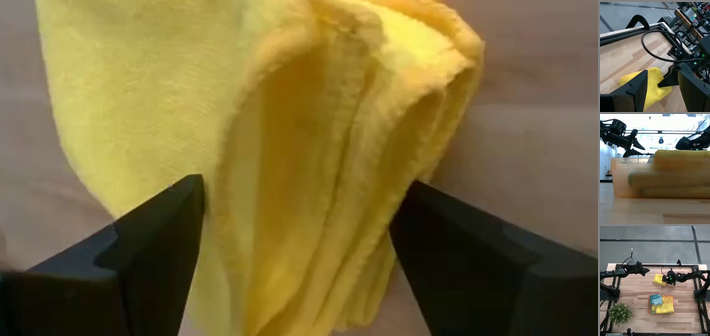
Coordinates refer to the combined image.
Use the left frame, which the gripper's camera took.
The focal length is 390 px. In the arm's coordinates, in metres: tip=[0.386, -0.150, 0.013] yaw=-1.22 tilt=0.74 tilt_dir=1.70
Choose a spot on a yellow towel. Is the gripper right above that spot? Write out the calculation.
Yellow towel: pixel (417, 86)
Going straight down, the gripper lands at: (299, 191)
Offset right in the picture ≈ 0.031 m
Offset up in the picture ≈ 0.032 m
Picture right, in the arm's axes = (cos(yaw), sin(yaw)) = (cos(-1.22), sin(-1.22)) = (0.344, -0.939)
Picture up, in the arm's axes = (-sin(yaw), cos(yaw)) = (0.939, 0.344)
Move = offset right × picture right + offset up × picture up = 0.031 × (0.344, -0.939) + 0.032 × (0.939, 0.344) = (0.041, -0.018) m
New position = tip + move = (0.386, -0.150) + (0.041, -0.018) = (0.427, -0.168) m
Distance to move = √(0.041² + (-0.018)²) = 0.045 m
Lined up (within 0.02 m)? 0.045 ≥ 0.02, so no
